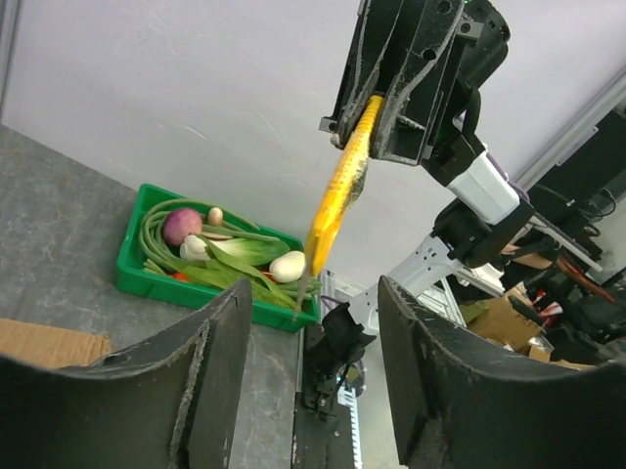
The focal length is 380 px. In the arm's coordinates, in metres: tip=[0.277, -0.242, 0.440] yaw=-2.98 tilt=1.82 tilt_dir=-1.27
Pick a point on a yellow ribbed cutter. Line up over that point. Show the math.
Yellow ribbed cutter: pixel (344, 188)
Spot straight below the gripper: below the image
Offset right in the image ≈ -0.004 m
Offset up in the image ≈ 0.023 m
Image right, in the arm's axes = (cos(yaw), sin(yaw)) = (cos(-2.98), sin(-2.98)) = (-0.987, -0.161)
Image up, in the arm's axes = (-sin(yaw), cos(yaw)) = (0.161, -0.987)
Move = offset right × image right + offset up × image up = -0.004 × (-0.987, -0.161) + 0.023 × (0.161, -0.987) = (0.008, -0.022) m
New position = tip + move = (0.277, -0.242) + (0.008, -0.022) = (0.285, -0.264) m
Distance to move = √(0.008² + (-0.022)²) = 0.023 m
Lined up to begin with (within 0.02 m)? 0.023 ≥ 0.02, so no
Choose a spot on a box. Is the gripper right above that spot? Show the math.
Box: pixel (44, 346)
Spot straight below the gripper: below the image
Offset right in the image ≈ -0.121 m
Offset up in the image ≈ 0.105 m
Image right, in the arm's axes = (cos(yaw), sin(yaw)) = (cos(-2.98), sin(-2.98)) = (-0.987, -0.161)
Image up, in the arm's axes = (-sin(yaw), cos(yaw)) = (0.161, -0.987)
Move = offset right × image right + offset up × image up = -0.121 × (-0.987, -0.161) + 0.105 × (0.161, -0.987) = (0.136, -0.084) m
New position = tip + move = (0.277, -0.242) + (0.136, -0.084) = (0.413, -0.326) m
Distance to move = √(0.136² + (-0.084)²) = 0.160 m
Lined up (within 0.02 m)? 0.160 ≥ 0.02, so no
